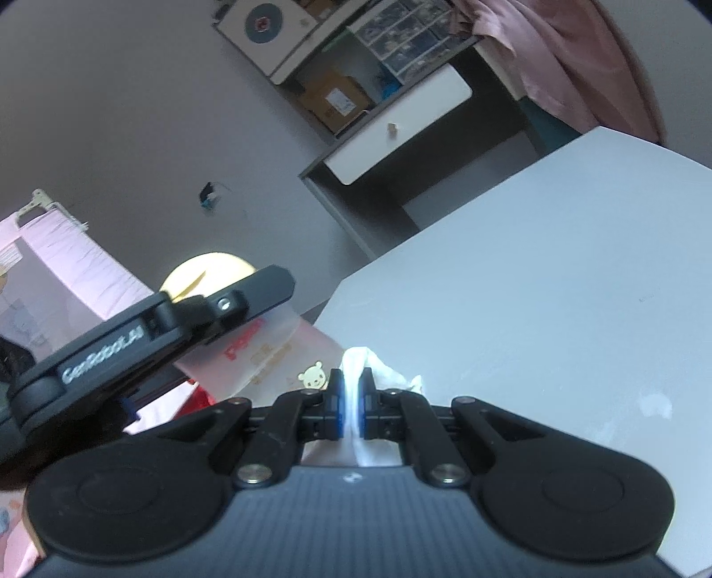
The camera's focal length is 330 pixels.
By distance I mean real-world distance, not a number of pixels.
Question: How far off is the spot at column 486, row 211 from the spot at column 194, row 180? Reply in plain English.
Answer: Approximately 2.25 m.

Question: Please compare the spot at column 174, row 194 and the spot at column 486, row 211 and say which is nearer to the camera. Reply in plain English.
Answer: Closer: the spot at column 486, row 211

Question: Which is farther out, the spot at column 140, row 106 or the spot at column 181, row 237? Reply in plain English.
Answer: It would be the spot at column 181, row 237.

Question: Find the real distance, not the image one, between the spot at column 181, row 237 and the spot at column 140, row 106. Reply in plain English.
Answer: About 1.11 m apart.

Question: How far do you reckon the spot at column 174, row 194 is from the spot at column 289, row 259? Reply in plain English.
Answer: Best guess: 1.04 m.

